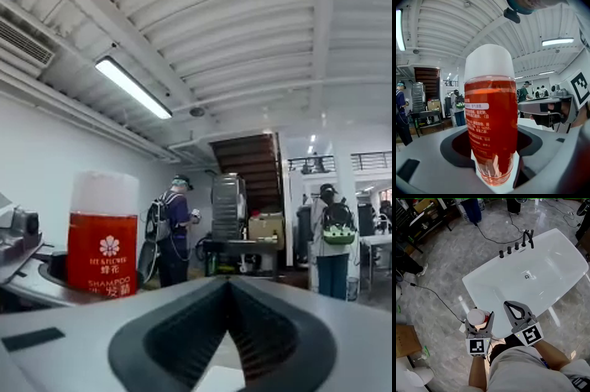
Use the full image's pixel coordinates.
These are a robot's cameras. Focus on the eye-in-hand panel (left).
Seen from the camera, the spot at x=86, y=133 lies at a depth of 2.69 metres.
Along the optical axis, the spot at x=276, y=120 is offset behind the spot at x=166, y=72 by 0.82 metres.
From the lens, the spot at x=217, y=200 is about 3.36 metres away.
